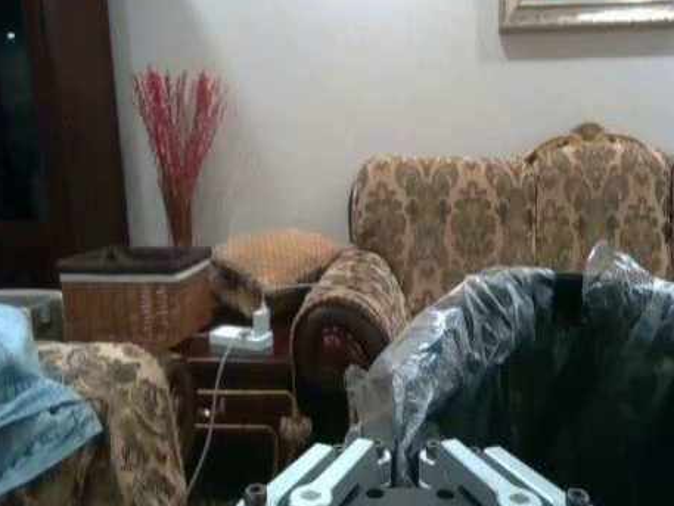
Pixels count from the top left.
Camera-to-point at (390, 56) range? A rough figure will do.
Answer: About 2.1 m.
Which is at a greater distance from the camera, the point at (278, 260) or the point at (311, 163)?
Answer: The farther one is the point at (311, 163).
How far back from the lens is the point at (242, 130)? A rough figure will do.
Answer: It's about 2.2 m away.
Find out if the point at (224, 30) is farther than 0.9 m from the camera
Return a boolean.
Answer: True
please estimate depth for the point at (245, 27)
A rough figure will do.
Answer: Depth: 2.2 m.
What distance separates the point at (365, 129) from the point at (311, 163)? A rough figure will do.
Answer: About 0.3 m.
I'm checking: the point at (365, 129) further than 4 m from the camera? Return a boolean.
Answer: False
